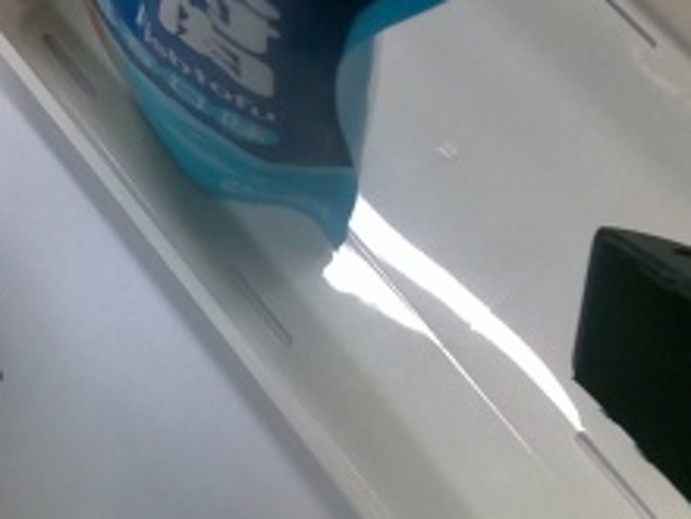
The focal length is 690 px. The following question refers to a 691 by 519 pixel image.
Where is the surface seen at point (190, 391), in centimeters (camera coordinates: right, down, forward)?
(-5.3, 4.5, 23.1)

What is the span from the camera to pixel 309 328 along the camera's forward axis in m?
0.240

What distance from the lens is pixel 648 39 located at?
26.9 centimetres

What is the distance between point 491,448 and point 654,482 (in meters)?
0.052

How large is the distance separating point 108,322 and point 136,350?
0.56 inches

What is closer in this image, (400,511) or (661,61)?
(400,511)

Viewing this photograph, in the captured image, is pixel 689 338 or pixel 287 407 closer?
pixel 689 338

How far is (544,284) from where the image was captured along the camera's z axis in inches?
9.86

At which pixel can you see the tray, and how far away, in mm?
[221,297], 238 mm

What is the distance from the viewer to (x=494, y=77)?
26.1 centimetres

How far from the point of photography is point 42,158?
0.783ft

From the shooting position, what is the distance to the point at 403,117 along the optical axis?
10.05 inches

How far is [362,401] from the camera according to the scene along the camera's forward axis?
0.780 feet

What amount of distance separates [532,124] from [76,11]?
177 mm

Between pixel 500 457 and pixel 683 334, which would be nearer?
pixel 683 334

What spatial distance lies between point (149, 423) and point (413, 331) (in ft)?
0.312

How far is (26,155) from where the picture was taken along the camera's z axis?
0.238 m

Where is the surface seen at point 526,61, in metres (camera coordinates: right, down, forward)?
(0.065, -0.074, 0.263)
